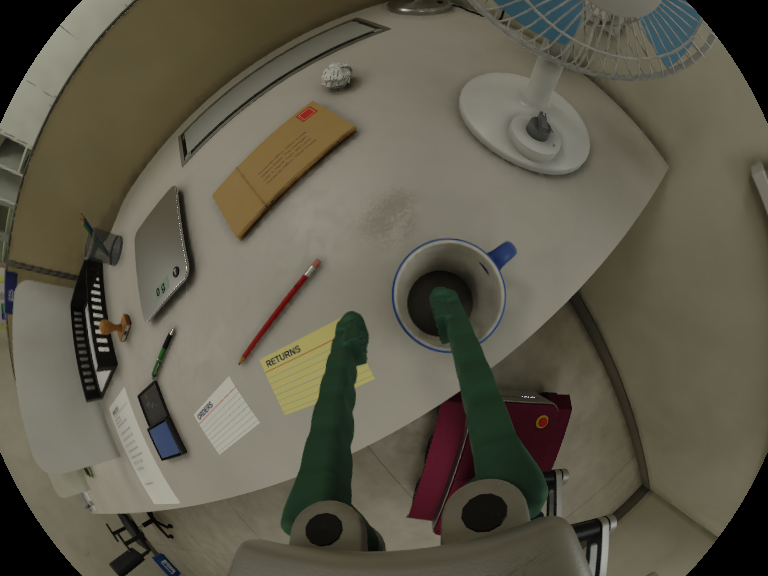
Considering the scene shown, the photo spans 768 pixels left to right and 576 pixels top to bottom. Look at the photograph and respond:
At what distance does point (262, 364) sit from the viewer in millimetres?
279

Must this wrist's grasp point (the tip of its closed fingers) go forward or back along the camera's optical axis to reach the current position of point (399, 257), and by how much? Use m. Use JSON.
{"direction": "forward", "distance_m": 0.099}

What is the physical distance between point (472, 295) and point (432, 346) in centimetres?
10.6

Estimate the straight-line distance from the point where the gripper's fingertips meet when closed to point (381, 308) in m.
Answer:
0.096

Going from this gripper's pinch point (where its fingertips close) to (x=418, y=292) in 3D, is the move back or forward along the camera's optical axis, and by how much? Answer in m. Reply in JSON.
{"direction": "forward", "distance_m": 0.085}

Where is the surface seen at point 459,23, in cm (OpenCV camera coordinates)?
(17.1, -60.0, 32.3)

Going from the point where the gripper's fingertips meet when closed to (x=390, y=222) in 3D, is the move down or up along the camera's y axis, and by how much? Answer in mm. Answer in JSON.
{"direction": "up", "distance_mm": 94}

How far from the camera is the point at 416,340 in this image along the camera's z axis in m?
0.164

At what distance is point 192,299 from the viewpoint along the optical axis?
31.1cm

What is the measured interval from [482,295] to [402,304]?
0.235ft

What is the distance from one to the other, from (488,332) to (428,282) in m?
0.108

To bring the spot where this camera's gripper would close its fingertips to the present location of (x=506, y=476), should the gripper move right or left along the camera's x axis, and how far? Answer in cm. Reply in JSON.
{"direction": "right", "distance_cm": 1.8}

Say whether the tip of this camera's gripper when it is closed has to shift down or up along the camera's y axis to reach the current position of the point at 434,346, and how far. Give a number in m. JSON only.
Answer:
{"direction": "down", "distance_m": 0.019}

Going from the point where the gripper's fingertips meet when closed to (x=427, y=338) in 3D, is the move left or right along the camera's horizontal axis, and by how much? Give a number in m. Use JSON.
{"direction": "right", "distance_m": 0.025}

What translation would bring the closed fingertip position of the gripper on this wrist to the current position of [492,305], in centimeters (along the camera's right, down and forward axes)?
(7.2, -0.7, 0.6)

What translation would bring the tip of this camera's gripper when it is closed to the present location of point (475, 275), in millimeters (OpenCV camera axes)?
(69, -31, 36)

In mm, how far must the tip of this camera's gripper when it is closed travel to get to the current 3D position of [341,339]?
46

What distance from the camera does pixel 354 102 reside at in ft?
1.030

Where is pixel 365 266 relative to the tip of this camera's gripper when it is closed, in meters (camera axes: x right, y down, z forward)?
(-0.030, -0.044, 0.104)

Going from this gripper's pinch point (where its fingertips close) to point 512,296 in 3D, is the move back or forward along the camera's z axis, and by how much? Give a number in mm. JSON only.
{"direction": "forward", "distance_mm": 76}
